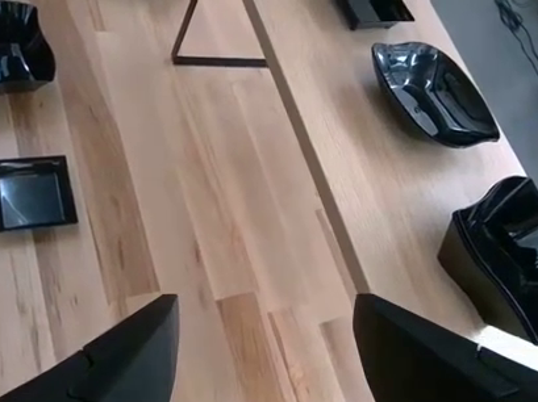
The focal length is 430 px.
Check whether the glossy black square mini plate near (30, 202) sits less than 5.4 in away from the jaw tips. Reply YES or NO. NO
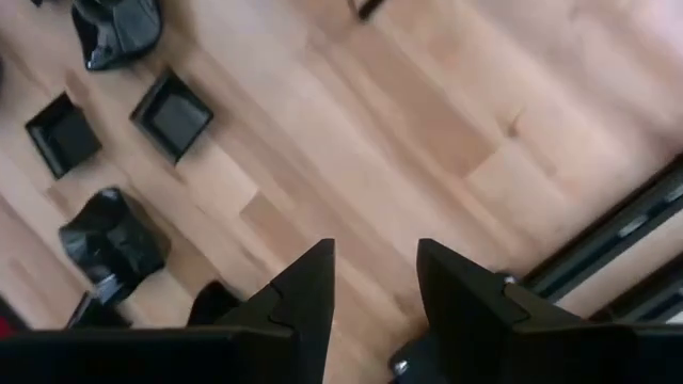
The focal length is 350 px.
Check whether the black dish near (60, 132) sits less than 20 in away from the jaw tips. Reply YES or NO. YES
